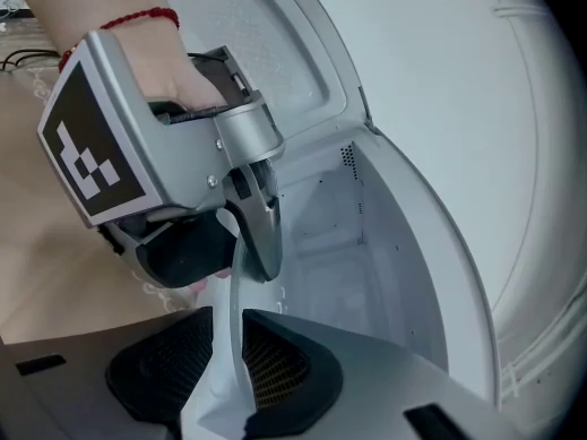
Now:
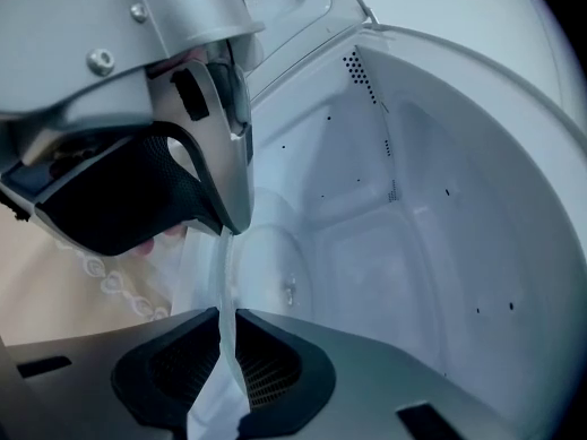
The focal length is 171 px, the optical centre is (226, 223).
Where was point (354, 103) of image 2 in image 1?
[341, 176]
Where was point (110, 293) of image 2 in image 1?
[151, 294]
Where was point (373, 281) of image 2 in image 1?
[338, 304]
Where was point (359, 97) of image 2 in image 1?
[345, 173]
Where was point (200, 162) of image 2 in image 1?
[245, 227]
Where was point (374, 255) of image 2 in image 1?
[341, 284]
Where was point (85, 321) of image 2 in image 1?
[133, 315]
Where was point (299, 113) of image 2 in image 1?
[300, 178]
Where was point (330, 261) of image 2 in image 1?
[306, 286]
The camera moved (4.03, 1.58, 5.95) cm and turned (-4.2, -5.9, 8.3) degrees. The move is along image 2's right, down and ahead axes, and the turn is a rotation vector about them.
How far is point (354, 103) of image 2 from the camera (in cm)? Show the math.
Same point in image 1: (341, 176)
Lens distortion: too large to triangulate
Estimated depth ≈ 12.4 cm
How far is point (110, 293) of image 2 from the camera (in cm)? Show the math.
Same point in image 1: (151, 294)
Lens distortion: too large to triangulate
Estimated depth ≈ 11.2 cm
